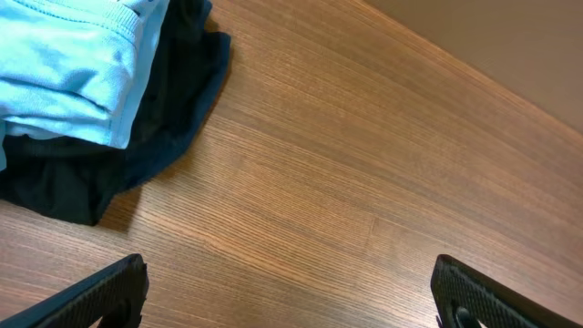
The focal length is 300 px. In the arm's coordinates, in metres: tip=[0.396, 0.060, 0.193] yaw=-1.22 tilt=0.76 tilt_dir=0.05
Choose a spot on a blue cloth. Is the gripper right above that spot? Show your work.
Blue cloth: at (77, 46)
Spot straight below the gripper: (231, 251)
Gap right in the image ≈ -0.105 m
Gap up in the image ≈ 0.114 m
Image right, in the arm's axes = (cos(yaw), sin(yaw)) = (cos(-1.22), sin(-1.22)) = (0.344, -0.939)
Image up, in the arm's axes = (-sin(yaw), cos(yaw)) = (0.939, 0.344)
Move = gap right * image right + gap up * image up = -0.105 * (0.344, -0.939) + 0.114 * (0.939, 0.344) = (0.071, 0.138) m
Target = tip + move = (0.396, 0.060) + (0.071, 0.138) = (0.467, 0.198) m
Length of the move = sqrt(0.071^2 + 0.138^2) = 0.155 m
Lined up (within 0.02 m)? 0.155 >= 0.02, so no
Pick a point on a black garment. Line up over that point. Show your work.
Black garment: at (64, 177)
Spot straight below the gripper: (231, 251)
Gap right in the image ≈ -0.125 m
Gap up in the image ≈ 0.051 m
Image right, in the arm's axes = (cos(yaw), sin(yaw)) = (cos(-1.22), sin(-1.22)) = (0.344, -0.939)
Image up, in the arm's axes = (-sin(yaw), cos(yaw)) = (0.939, 0.344)
Move = gap right * image right + gap up * image up = -0.125 * (0.344, -0.939) + 0.051 * (0.939, 0.344) = (0.005, 0.135) m
Target = tip + move = (0.396, 0.060) + (0.005, 0.135) = (0.401, 0.195) m
Length of the move = sqrt(0.005^2 + 0.135^2) = 0.135 m
Lined up already (within 0.02 m)? 0.135 >= 0.02, so no
